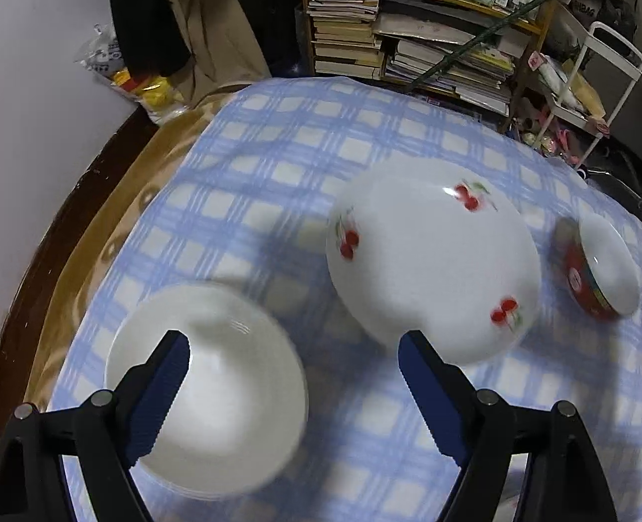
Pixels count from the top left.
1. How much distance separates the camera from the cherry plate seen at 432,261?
Close to 249 mm.
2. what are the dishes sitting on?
A blue and white checked cloth
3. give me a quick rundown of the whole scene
Two black grippers reach in over a table with a plain white bowl, a white plate decorated with cherries, and a small patterned bowl or cup on the right. Behind the table there are shelves stacked with papers and books, plus a white rack with assorted items. Some tan fabric hangs down on the left near the wall.
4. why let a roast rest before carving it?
Resting lets the juices settle back into the meat so less runs out when you slice it.
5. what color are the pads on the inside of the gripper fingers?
Dark navy blue
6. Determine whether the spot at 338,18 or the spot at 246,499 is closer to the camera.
The closer one is the spot at 246,499.
